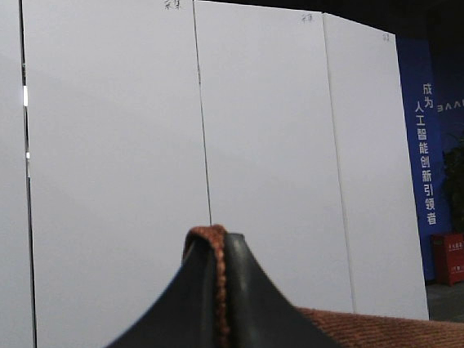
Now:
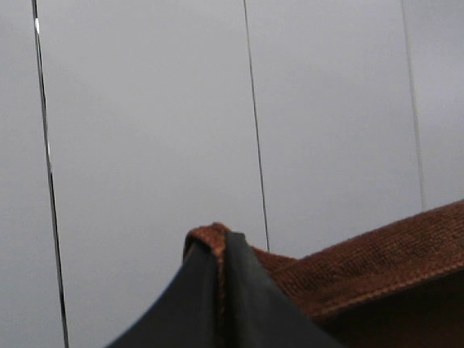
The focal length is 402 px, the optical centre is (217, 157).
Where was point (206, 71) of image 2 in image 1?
[161, 173]
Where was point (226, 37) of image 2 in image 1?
[178, 144]
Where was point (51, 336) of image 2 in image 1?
out of view
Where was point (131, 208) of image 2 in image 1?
[93, 295]
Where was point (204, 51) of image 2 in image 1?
[160, 157]
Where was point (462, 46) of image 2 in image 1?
[375, 141]
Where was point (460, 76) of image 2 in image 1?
[373, 166]
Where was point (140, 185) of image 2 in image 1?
[102, 273]
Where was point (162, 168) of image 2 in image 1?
[122, 258]
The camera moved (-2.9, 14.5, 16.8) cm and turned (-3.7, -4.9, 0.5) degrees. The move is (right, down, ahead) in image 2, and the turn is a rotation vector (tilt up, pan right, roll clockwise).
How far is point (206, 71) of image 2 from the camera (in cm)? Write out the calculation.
Match in image 1: (161, 173)
Lens distortion: small
With the camera's turn undone = (161, 173) rotated by (3.7, 4.9, -0.5) degrees = (196, 147)
Parallax in y = 147 − 71 = 76 px
Pixels from centre = 147 − 157 = -10 px
Depth = (focal length × move down − pixels from centre × move ahead) / parallax = (402 × 14.5 − (-10) × 16.8) / 76 = (5829 − (-168)) / 76 = 5997 / 76 = 78.9 cm
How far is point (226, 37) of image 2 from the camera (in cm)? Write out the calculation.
Match in image 1: (178, 144)
Lens distortion: small
With the camera's turn undone = (178, 144) rotated by (3.7, 4.9, -0.5) degrees = (212, 118)
Parallax in y = 118 − 37 = 81 px
Pixels from centre = 118 − 157 = -39 px
Depth = (focal length × move down − pixels from centre × move ahead) / parallax = (402 × 14.5 − (-39) × 16.8) / 81 = (5829 − (-655.2)) / 81 = 6484.2 / 81 = 80.1 cm
